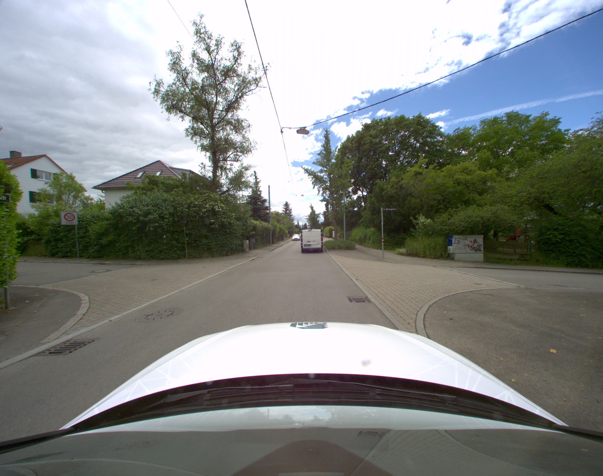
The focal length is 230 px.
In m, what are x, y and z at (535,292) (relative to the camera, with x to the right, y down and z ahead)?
(6.51, 1.56, 6.40)

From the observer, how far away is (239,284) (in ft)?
24.1

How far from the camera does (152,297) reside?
6.08 meters

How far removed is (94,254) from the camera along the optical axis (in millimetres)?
14903

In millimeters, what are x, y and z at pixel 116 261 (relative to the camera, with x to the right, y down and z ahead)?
(-11328, 1468, 13538)

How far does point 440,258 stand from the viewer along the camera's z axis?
569 inches

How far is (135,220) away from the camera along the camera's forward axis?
13.5 meters

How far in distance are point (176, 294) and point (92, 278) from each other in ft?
18.5

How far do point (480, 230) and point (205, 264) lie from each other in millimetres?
17080

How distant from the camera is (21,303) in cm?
542

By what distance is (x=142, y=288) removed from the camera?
7.34 m

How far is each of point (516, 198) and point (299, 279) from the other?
54.4ft

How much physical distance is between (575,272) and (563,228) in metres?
3.80

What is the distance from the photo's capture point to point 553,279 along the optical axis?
9.10m

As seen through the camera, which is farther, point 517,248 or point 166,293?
point 517,248

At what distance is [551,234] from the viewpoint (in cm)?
1463

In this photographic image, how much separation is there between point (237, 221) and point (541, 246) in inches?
903

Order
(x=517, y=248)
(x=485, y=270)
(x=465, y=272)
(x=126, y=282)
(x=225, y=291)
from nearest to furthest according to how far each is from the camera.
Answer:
(x=225, y=291) → (x=126, y=282) → (x=465, y=272) → (x=485, y=270) → (x=517, y=248)

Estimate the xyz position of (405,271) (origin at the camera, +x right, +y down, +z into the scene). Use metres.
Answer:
(4.32, 1.49, 9.79)

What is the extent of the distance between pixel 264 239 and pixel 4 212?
26414mm

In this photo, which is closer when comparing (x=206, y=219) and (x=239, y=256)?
(x=206, y=219)

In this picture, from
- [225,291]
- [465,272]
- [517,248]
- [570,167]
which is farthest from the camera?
[517,248]

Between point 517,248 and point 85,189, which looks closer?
point 517,248
